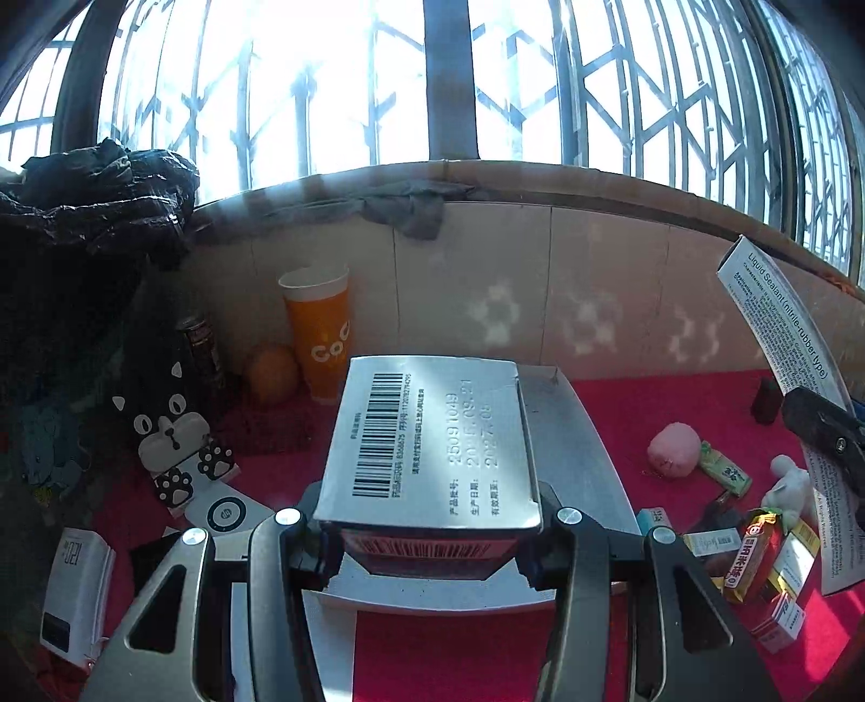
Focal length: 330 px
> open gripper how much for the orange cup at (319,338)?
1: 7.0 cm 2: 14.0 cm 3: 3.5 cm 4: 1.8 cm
1
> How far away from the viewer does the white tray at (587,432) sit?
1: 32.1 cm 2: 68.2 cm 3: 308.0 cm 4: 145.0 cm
1
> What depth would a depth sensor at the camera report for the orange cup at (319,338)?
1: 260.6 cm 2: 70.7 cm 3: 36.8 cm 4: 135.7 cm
3
